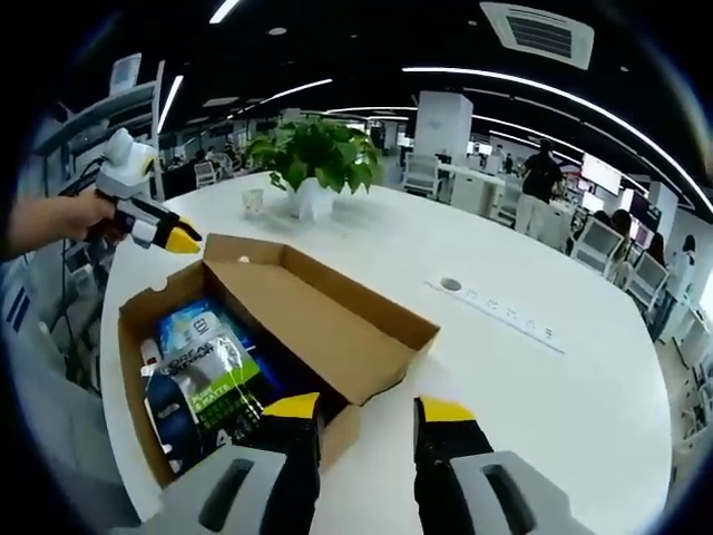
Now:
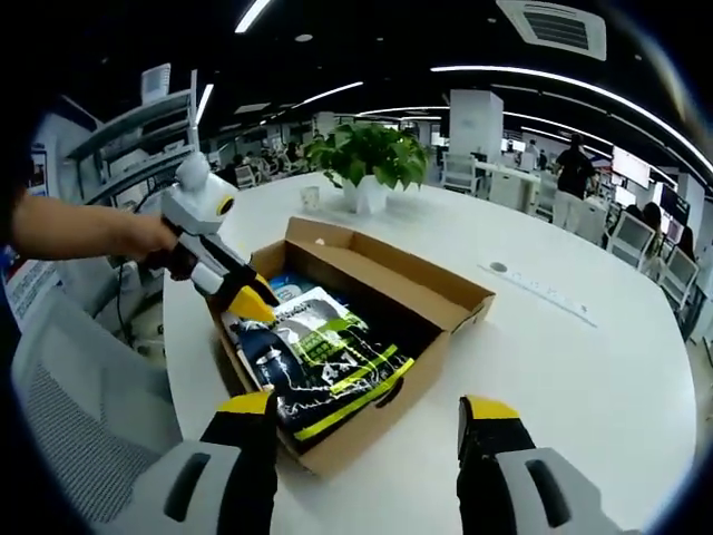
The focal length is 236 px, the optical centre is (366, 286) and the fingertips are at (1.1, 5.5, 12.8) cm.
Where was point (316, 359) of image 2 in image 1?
[212, 420]
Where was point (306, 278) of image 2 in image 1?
[224, 306]
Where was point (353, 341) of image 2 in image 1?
[250, 401]
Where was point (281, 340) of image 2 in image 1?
[180, 391]
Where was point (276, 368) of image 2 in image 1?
[174, 426]
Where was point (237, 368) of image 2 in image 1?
[144, 419]
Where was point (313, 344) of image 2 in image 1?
[210, 401]
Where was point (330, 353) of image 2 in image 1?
[225, 414]
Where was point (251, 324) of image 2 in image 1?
[157, 368]
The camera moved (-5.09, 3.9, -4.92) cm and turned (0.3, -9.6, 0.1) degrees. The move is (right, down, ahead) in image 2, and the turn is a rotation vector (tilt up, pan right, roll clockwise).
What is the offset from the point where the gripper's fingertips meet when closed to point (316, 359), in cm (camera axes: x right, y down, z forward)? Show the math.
Match in image 1: (212, 420)
Lens distortion: too large to triangulate
Depth by eye: about 19.6 cm
Right of the camera: about -4.3 cm
Down from the camera: about 6.4 cm
From the fingertips = (right, down, depth) - fingertips = (-4.3, 6.4, 19.6) - (1.1, 5.5, 12.8) = (-5.4, 0.9, 6.8) cm
Is that point where the fingertips would close? no
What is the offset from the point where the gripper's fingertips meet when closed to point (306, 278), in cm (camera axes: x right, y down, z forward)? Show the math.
Match in image 1: (224, 306)
Lens distortion: too large to triangulate
Depth by eye: about 34.6 cm
Right of the camera: about -8.9 cm
Down from the camera: about -1.3 cm
From the fingertips = (right, down, depth) - fingertips = (-8.9, -1.3, 34.6) - (1.1, 5.5, 12.8) = (-10.0, -6.8, 21.8) cm
Is that point where the fingertips would close? no
